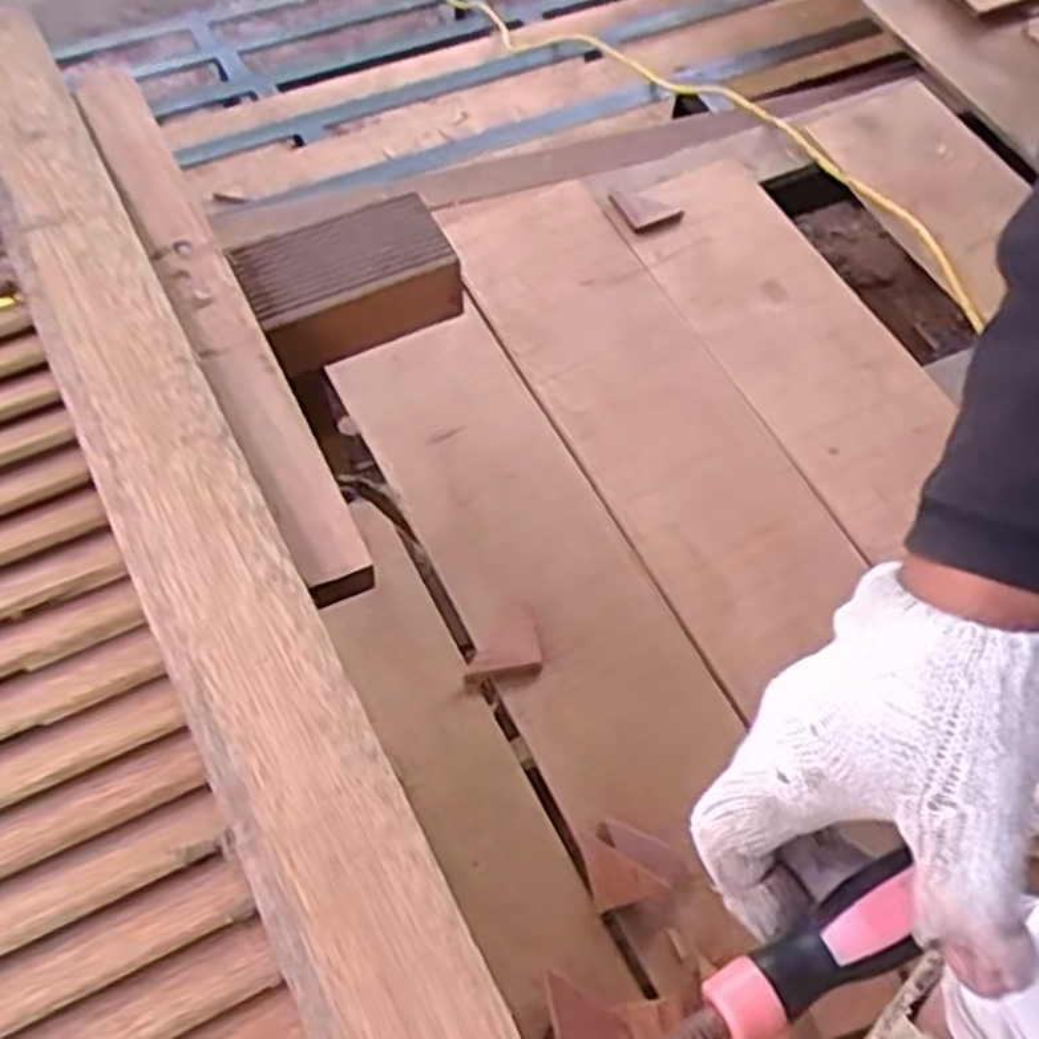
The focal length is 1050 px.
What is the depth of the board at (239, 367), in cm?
52.6
